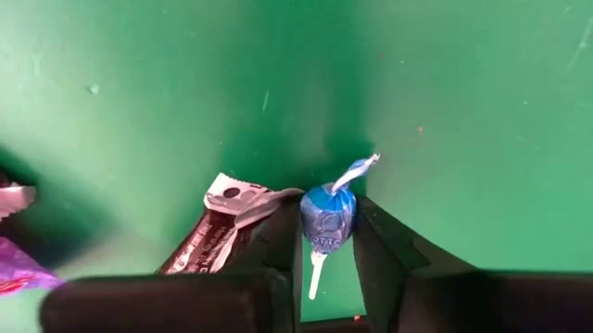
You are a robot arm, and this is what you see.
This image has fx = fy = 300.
Now determine: pixel x=399, y=208 or pixel x=321, y=15, which is farther from the camera?
pixel x=399, y=208
Now determine: pixel x=550, y=38 or pixel x=408, y=200, which is farther from the camera?
pixel x=408, y=200
What distance separates pixel x=166, y=137 from the camera, in cm? Digits only.
8.4
Guess how far pixel x=511, y=81 is from the lens. (Unit: cm) Digits only.
7.7
Can you tell how far pixel x=498, y=75 is from the camera, in cm? Digits only.
7.6
Give me the direct distance from pixel x=511, y=81 to pixel x=399, y=208. (Unit: cm) Digits only.
5.3
